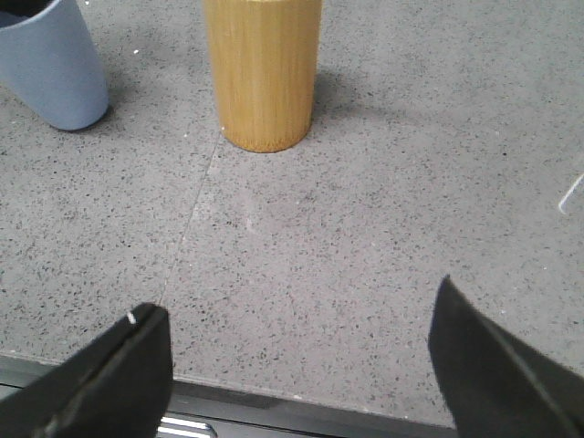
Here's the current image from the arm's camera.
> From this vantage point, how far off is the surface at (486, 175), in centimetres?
It's roughly 35.9 cm from the lens.
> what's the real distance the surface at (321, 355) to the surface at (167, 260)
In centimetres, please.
Just about 12.2 cm.
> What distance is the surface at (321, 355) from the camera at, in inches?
Somewhere near 10.7 in.
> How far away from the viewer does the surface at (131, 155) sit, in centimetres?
It's about 36.5 cm away.
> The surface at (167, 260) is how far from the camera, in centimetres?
Around 30.9 cm.
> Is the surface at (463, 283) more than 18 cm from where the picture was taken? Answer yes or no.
yes
